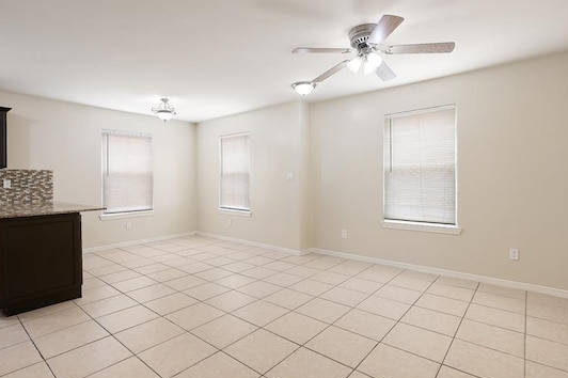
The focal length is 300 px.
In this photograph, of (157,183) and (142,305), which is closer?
(142,305)

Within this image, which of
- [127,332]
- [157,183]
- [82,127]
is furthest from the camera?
[157,183]

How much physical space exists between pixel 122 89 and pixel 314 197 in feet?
11.1

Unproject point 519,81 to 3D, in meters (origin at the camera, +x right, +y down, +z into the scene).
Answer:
(2.64, -1.20, 3.41)

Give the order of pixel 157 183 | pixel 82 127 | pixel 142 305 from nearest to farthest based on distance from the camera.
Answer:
pixel 142 305 < pixel 82 127 < pixel 157 183

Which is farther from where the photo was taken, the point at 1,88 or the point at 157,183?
the point at 157,183

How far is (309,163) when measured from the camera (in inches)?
207

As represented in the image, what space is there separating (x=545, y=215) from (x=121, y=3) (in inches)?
177

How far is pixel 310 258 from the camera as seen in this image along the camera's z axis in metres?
4.90

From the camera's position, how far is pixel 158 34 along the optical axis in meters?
2.72

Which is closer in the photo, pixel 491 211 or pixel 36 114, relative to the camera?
pixel 491 211

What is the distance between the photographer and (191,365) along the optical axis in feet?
6.97

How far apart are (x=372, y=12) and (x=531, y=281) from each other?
11.0 feet

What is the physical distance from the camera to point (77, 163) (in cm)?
512

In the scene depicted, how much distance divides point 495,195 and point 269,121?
11.8ft

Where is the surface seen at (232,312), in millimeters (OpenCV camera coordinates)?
(-504, 1196, 2967)

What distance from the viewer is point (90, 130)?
5.28 meters

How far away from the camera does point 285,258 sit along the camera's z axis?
4.91 m

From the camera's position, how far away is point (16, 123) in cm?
448

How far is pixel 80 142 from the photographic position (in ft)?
16.9

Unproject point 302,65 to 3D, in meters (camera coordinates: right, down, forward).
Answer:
(0.21, -1.41, 3.46)

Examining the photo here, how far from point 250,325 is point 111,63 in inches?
124

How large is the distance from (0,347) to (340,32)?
12.3 feet
